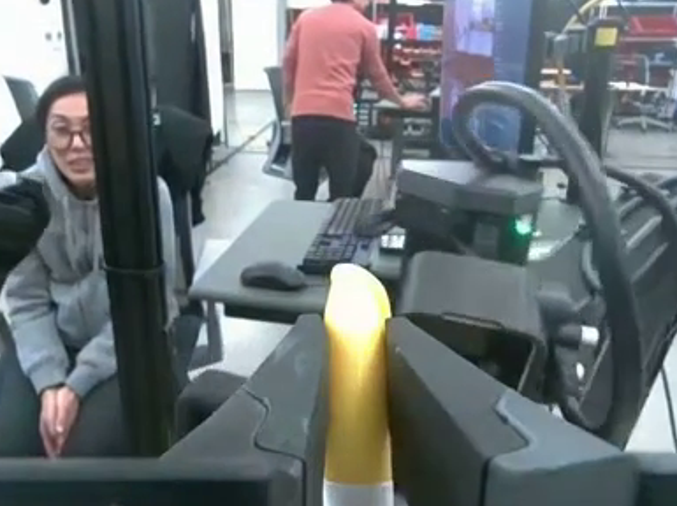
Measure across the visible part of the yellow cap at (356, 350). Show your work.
Real size: about 4.0 cm
Edges: (356, 266), (358, 483)
Apparent size = sqrt((358 - 356)^2 + (483 - 266)^2) = 217 px
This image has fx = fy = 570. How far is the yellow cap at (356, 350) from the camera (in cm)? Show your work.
Distance from the camera = focal length * real size / apparent size = 570 * 4.0 / 217 = 10.5 cm
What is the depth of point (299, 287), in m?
1.028
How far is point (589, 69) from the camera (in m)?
1.199
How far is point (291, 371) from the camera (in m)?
0.081
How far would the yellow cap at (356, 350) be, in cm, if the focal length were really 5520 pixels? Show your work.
Distance from the camera = focal length * real size / apparent size = 5520 * 4.0 / 217 = 101.8 cm
